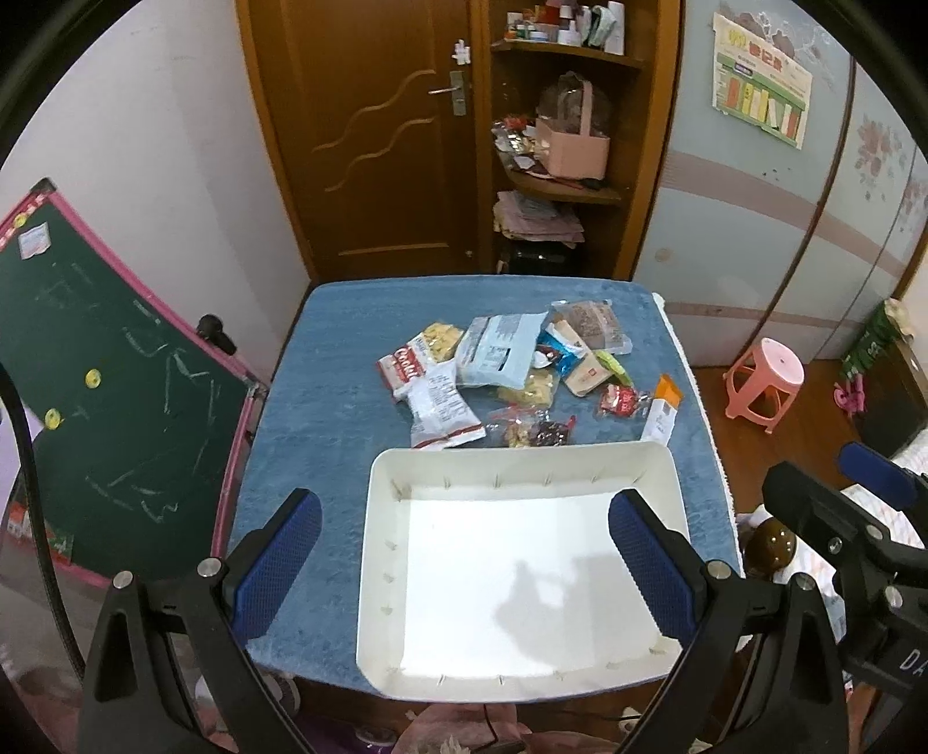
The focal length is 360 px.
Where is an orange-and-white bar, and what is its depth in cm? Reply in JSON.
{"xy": [662, 409], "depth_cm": 42.6}
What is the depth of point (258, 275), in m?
1.185
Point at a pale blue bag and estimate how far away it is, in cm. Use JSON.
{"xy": [499, 348], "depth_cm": 47.3}
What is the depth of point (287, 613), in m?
0.322
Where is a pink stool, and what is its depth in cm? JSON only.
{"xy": [766, 377], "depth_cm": 97.8}
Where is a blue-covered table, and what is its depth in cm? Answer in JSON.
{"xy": [325, 418], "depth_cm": 48.1}
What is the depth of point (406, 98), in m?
0.977
